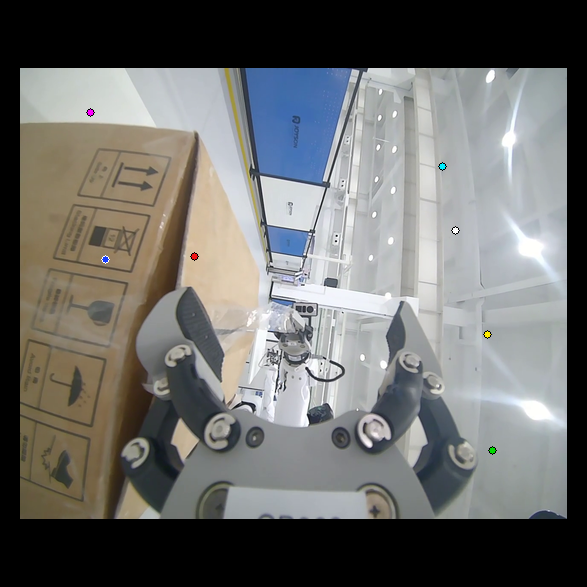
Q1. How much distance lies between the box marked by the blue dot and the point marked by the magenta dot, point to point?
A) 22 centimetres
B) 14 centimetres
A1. A)

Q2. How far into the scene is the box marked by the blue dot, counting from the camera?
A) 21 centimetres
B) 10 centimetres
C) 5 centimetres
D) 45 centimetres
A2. B)

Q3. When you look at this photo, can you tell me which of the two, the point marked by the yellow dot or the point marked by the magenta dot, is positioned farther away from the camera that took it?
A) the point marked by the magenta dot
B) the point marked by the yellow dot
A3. B)

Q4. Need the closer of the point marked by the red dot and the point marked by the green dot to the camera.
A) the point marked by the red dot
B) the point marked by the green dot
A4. A)

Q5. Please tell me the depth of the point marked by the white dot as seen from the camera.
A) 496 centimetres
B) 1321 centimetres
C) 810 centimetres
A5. A)

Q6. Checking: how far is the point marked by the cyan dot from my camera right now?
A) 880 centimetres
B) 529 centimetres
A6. B)

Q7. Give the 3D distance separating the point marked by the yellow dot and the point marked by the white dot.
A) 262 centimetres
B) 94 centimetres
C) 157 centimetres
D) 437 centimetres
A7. A)

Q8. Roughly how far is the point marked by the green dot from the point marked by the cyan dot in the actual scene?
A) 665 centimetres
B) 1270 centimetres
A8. A)

